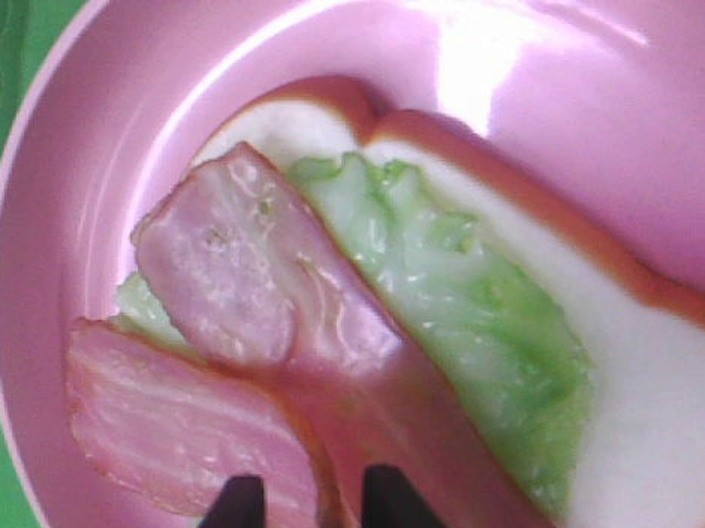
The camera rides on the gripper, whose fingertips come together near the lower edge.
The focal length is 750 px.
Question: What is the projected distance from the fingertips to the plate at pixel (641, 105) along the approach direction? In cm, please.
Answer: 4.6

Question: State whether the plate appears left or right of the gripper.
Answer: right

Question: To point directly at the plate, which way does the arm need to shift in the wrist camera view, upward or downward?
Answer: up

